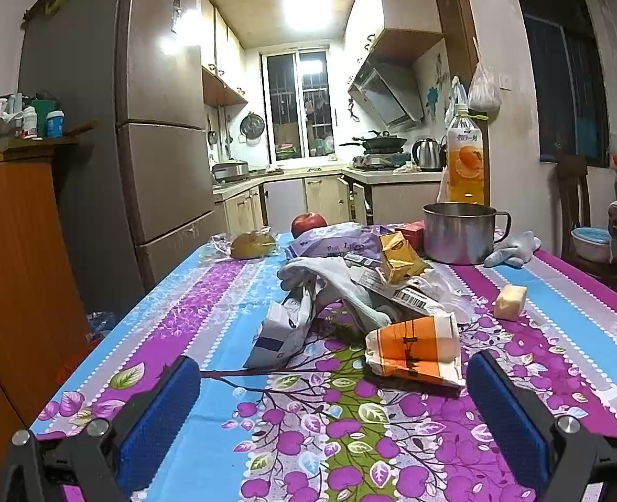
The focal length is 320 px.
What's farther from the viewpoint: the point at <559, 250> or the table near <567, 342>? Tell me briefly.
It would be the point at <559, 250>.
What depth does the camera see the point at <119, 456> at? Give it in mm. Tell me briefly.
It's about 57 millimetres away.
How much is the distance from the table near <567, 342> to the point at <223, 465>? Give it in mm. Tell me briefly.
Roughly 364 millimetres.
